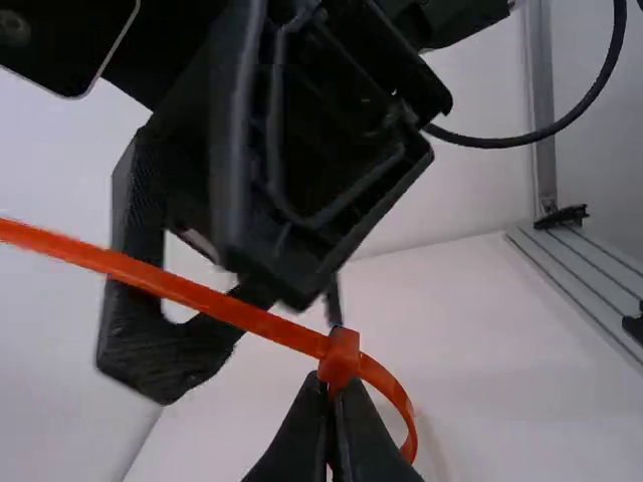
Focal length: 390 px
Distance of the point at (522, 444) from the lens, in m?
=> approximately 0.423 meters
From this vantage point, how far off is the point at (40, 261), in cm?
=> approximately 49.0 centimeters
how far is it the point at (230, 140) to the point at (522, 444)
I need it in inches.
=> approximately 18.9 inches
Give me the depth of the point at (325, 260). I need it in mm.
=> approximately 82 millimeters
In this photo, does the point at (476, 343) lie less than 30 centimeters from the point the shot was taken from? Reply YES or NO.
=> NO
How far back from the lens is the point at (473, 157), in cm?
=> approximately 87.8 centimeters
